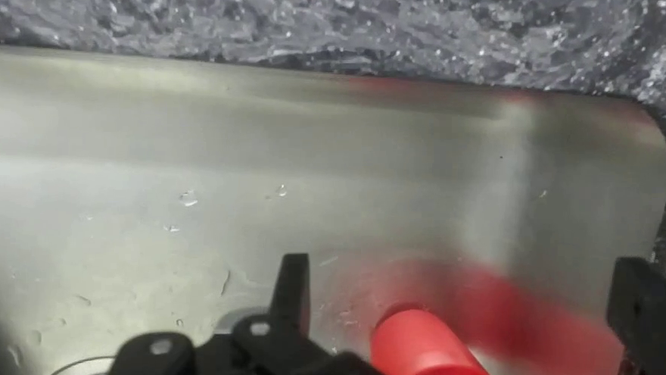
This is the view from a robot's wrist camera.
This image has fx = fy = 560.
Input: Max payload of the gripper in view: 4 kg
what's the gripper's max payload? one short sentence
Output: The gripper's max payload is 4 kg.
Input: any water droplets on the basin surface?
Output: Yes, a few droplets
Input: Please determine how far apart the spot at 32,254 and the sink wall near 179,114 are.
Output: Approx. 5.0 inches
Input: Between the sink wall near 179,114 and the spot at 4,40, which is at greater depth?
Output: The sink wall near 179,114
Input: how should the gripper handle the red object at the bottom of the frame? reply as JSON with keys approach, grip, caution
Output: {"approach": "center it between the jaws before closing", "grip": "close slowly with light force", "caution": "avoid hitting the basin surface"}
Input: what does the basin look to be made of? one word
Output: Metal
